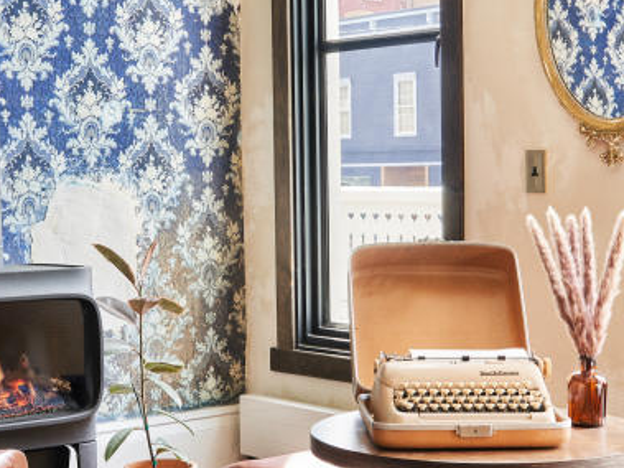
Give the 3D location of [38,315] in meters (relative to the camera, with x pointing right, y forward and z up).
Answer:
(-0.97, 4.57, -0.29)

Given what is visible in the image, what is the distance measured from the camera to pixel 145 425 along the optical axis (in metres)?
4.74

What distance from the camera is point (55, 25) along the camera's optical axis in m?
4.98

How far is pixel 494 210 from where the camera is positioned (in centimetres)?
453

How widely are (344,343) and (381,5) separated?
1355mm

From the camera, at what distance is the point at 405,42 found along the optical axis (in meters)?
5.02

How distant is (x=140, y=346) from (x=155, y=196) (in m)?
0.70

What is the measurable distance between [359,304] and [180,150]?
206 cm

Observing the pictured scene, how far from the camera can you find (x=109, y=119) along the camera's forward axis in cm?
515

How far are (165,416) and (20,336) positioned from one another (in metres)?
1.01

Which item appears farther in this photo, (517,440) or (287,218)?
(287,218)

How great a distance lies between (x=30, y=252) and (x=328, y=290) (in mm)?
1264

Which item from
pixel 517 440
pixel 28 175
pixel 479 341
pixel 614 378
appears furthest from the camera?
pixel 28 175

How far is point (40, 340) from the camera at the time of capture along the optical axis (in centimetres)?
457

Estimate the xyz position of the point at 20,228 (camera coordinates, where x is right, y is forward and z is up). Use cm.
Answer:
(-111, 490, 2)

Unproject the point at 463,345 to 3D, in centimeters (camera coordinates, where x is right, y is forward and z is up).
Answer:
(40, 350, -30)

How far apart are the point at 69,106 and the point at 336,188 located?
1.17m

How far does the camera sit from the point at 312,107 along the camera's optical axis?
17.7 ft

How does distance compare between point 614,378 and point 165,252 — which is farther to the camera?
point 165,252

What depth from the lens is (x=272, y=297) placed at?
5.51 meters

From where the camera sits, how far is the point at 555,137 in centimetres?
430

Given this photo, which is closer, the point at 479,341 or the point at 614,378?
the point at 479,341

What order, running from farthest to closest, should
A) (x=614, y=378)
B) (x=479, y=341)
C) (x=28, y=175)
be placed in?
(x=28, y=175) > (x=614, y=378) > (x=479, y=341)
